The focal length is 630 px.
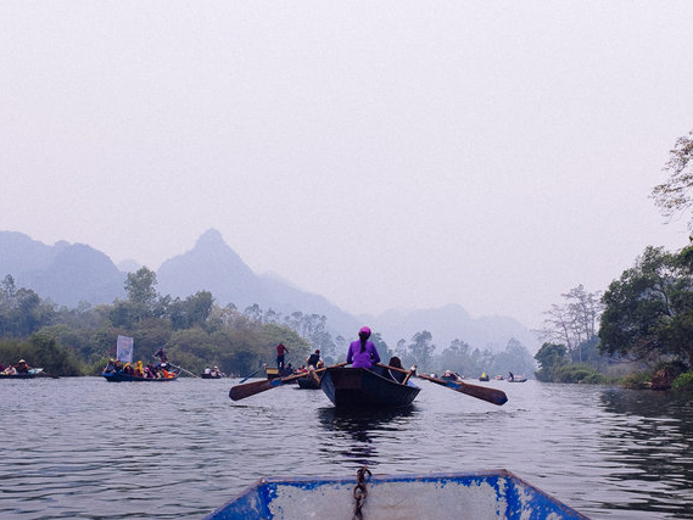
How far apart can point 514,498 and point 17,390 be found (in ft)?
76.2

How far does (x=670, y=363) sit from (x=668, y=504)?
3263 centimetres

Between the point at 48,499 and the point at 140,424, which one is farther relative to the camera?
the point at 140,424

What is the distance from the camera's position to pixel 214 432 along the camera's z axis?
10.8 m

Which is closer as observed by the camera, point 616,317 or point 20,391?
point 20,391

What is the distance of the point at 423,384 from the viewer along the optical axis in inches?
2272

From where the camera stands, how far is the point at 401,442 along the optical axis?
959 centimetres

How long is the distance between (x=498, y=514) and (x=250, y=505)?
1674 mm

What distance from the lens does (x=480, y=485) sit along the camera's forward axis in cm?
439

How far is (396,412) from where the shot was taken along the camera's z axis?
50.5ft

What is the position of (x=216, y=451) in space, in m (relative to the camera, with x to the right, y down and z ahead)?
(-1.79, 2.63, 8.62)

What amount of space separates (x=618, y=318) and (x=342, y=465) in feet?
132

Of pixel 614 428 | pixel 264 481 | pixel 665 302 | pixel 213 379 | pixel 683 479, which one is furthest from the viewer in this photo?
pixel 213 379

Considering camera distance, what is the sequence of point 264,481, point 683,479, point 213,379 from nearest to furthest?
point 264,481 → point 683,479 → point 213,379

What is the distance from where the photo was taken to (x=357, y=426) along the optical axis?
1177 centimetres

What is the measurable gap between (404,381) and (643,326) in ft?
104

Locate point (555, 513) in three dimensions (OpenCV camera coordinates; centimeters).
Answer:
(124, 150, 374)

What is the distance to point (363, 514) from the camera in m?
4.14

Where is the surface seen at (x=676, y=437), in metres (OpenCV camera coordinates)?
(5.52, 2.98, 10.61)

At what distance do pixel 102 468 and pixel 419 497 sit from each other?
14.5 feet

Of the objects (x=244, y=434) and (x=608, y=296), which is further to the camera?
(x=608, y=296)

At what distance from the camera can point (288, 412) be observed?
50.6 ft

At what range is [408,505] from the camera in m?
4.23
